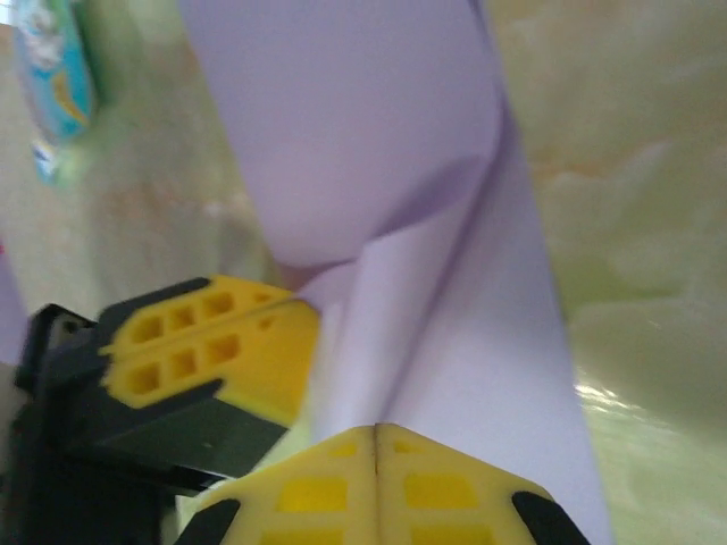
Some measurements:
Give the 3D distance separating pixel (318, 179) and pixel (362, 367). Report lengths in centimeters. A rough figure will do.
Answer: 6 cm.
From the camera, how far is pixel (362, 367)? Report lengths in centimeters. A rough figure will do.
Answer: 14 cm.
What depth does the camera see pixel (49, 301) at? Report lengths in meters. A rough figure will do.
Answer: 0.45 m.
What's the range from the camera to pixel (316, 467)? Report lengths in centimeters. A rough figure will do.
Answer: 7 cm.
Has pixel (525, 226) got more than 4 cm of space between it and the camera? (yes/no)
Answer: Yes.
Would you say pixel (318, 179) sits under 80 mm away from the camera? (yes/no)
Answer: No.
